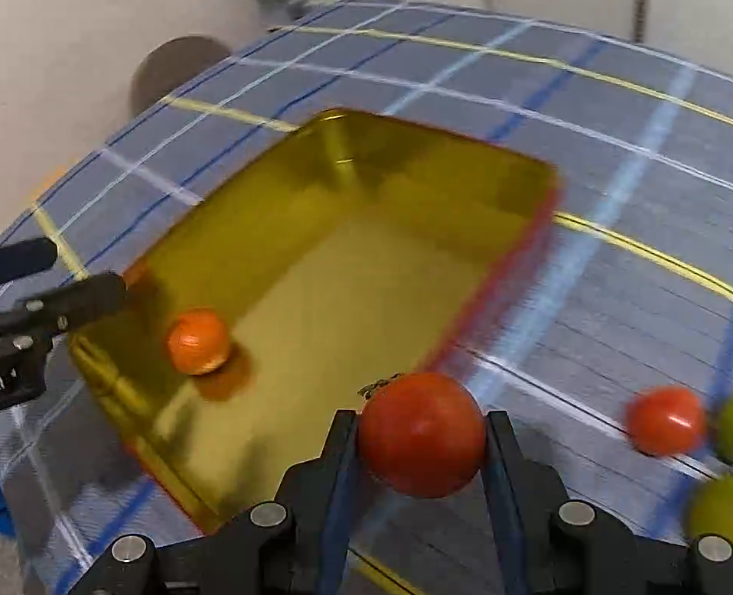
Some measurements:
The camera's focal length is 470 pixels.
Q: Check which of the point at column 620, row 359 and the point at column 186, row 43 is farther from the camera.
A: the point at column 186, row 43
Q: How far does the point at column 109, row 30 sit from the point at column 685, row 15?
A: around 166.1cm
Q: Is the point at column 543, row 570 farther from the camera than the point at column 685, row 15?
A: no
